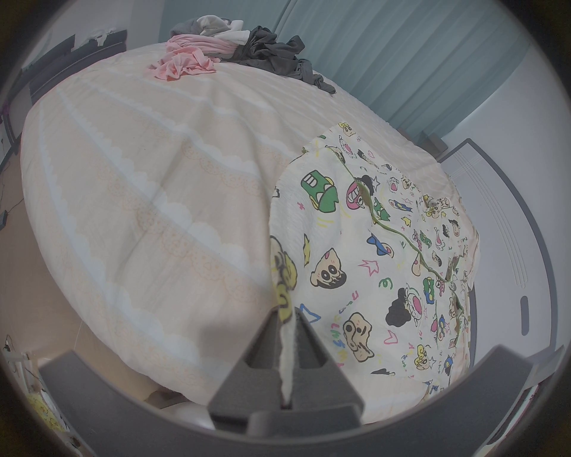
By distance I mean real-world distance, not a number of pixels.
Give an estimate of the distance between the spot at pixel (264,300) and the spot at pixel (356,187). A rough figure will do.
18 cm
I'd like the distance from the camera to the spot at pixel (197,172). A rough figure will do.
13 cm
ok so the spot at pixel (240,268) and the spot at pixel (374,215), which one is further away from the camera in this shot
The spot at pixel (374,215)
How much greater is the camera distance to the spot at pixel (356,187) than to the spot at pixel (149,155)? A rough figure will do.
8 cm
